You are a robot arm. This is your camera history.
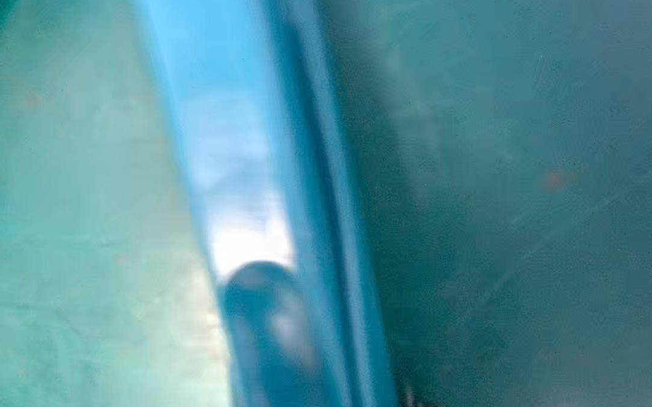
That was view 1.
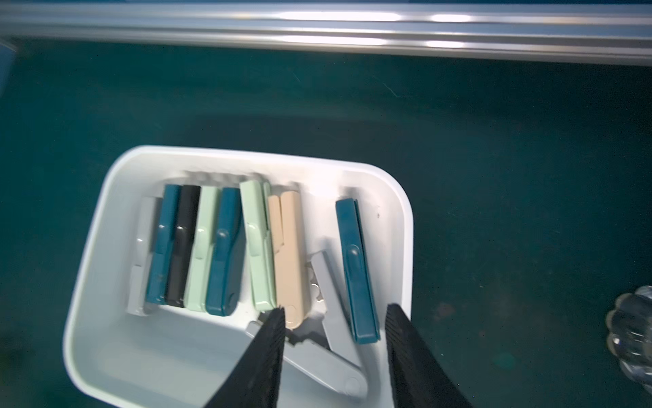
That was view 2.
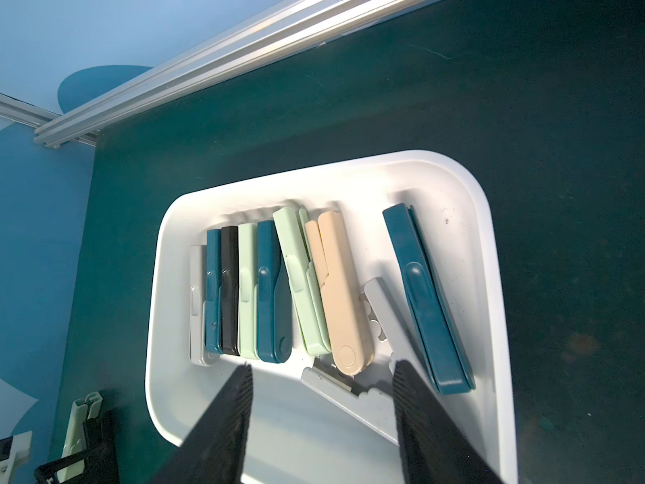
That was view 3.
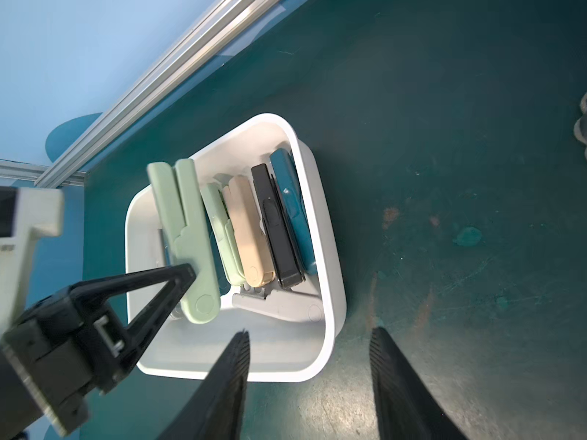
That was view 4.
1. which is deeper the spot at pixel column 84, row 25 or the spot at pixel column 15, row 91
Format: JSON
{"value": "spot at pixel column 15, row 91"}
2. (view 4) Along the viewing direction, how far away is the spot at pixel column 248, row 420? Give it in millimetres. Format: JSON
{"value_mm": 340}
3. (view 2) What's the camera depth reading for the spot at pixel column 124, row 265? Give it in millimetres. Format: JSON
{"value_mm": 284}
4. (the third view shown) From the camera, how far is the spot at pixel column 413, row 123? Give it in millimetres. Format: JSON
{"value_mm": 270}
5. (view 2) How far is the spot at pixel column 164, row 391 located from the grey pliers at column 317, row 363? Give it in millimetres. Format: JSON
{"value_mm": 160}
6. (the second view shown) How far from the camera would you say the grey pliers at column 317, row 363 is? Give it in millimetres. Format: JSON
{"value_mm": 243}
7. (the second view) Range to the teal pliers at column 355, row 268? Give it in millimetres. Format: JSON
{"value_mm": 244}
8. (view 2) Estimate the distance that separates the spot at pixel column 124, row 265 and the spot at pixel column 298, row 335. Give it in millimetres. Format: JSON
{"value_mm": 232}
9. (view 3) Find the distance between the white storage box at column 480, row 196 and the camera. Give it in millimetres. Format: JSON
{"value_mm": 174}
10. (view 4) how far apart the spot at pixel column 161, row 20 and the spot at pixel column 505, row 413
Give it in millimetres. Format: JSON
{"value_mm": 539}
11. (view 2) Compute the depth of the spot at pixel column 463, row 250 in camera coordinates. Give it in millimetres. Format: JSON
{"value_mm": 259}
